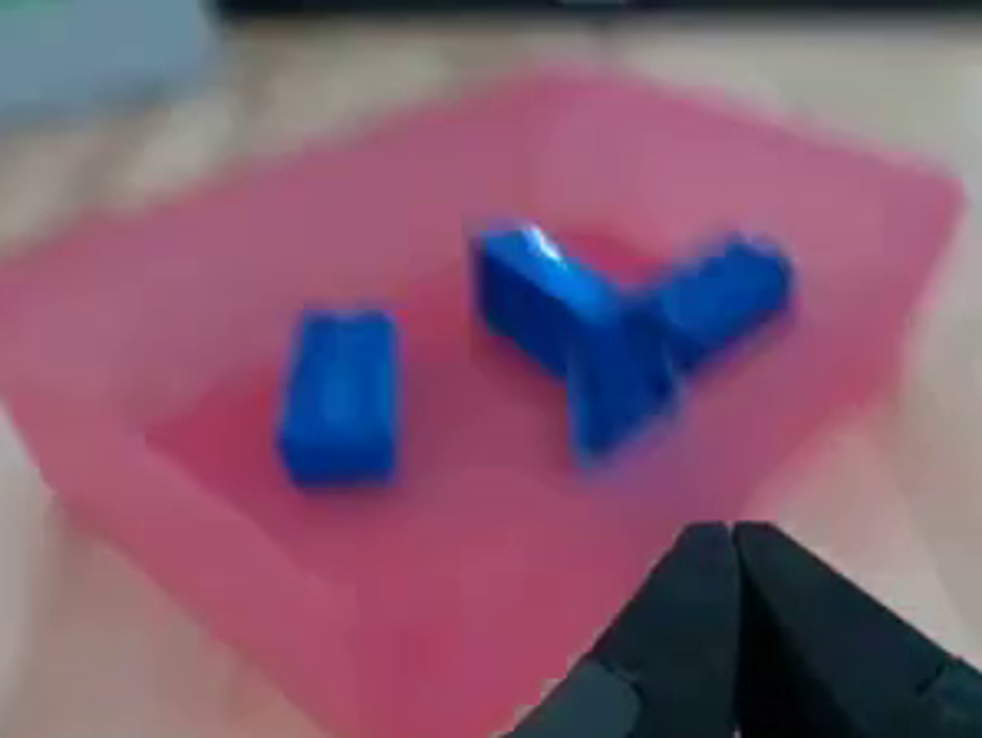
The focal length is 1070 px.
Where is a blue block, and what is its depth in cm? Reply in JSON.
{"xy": [337, 436], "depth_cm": 28.6}
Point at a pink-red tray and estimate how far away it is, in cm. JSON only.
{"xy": [433, 621], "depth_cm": 20.4}
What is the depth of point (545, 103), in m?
0.426
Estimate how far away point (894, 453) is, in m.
0.310
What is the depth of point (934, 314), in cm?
37.1
